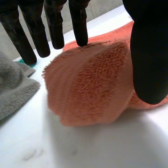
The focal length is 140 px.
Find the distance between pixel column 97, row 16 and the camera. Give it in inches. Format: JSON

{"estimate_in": 26.0}

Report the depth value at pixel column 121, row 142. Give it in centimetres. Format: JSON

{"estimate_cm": 12.5}

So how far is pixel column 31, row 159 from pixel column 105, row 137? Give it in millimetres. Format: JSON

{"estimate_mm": 81}

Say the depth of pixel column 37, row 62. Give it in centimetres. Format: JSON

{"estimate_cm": 41.3}

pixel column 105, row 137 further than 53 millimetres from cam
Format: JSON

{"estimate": true}

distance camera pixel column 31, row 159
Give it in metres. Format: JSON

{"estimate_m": 0.145}

